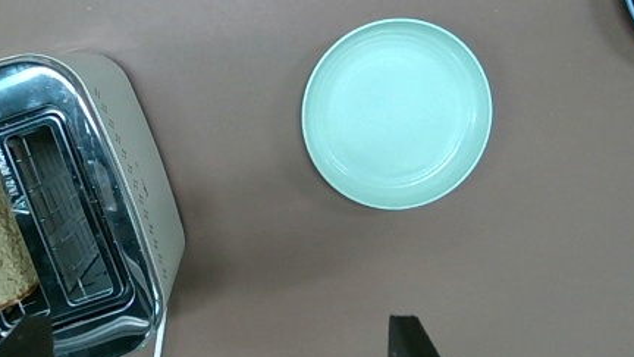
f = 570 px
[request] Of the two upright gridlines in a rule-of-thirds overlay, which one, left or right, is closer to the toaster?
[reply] Left
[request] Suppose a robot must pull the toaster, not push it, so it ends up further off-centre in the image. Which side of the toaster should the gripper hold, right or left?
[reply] Left
